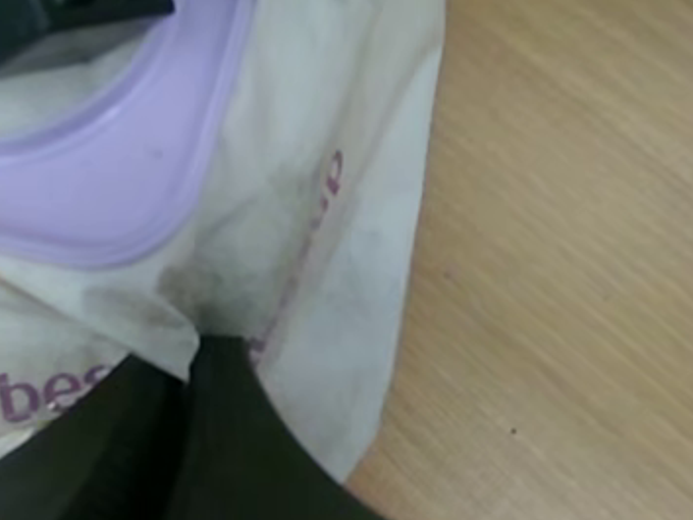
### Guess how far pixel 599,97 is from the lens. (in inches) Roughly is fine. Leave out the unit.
7

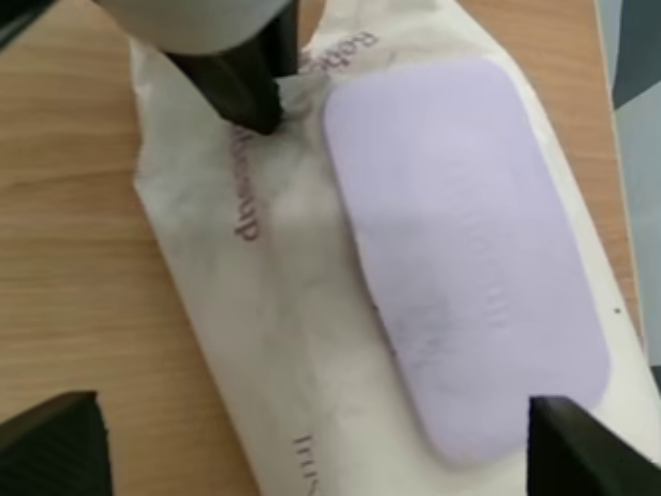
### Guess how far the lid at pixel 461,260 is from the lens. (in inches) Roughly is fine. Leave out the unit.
8

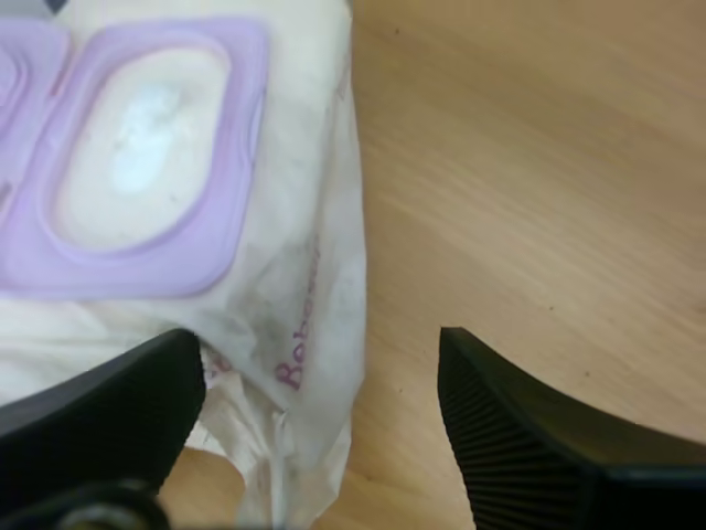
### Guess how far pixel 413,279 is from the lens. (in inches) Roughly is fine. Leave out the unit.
7

